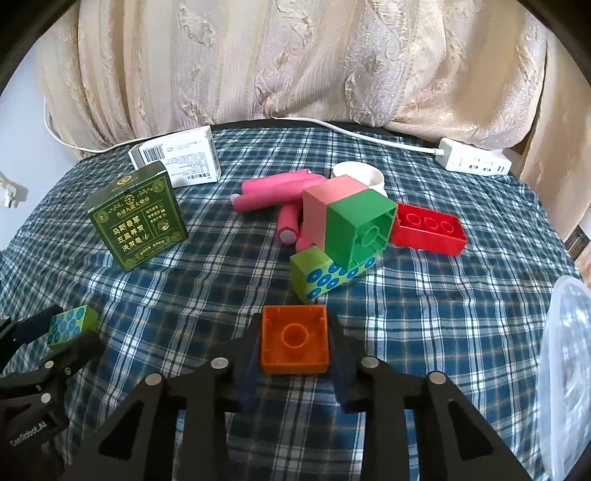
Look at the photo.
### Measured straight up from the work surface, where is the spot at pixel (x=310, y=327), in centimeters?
Its height is 2 cm.

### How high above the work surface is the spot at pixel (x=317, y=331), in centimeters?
Its height is 2 cm.

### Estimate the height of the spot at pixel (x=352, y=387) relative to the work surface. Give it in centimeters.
It's 4 cm up.

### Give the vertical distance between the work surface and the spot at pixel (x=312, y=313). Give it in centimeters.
Its height is 2 cm.

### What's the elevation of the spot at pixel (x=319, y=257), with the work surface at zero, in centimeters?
Its height is 3 cm.

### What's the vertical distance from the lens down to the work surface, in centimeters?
It's 12 cm up.

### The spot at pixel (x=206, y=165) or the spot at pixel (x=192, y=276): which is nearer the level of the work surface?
It's the spot at pixel (x=192, y=276).

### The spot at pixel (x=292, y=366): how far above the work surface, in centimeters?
Its height is 2 cm.

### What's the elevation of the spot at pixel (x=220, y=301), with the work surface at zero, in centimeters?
It's 0 cm up.

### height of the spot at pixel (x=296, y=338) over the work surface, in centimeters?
Its height is 2 cm.

